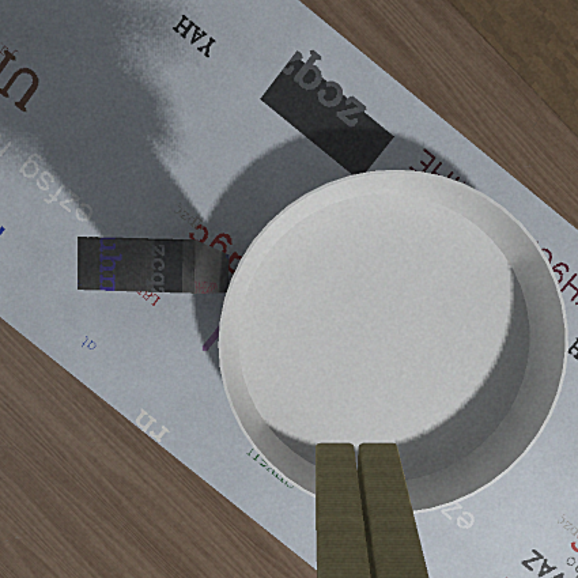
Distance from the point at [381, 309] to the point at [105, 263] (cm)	12.8
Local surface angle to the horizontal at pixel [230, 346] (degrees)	83
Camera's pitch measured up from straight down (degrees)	3
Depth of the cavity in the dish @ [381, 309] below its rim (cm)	2.8
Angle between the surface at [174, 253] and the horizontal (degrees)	0
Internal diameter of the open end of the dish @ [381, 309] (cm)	14.7
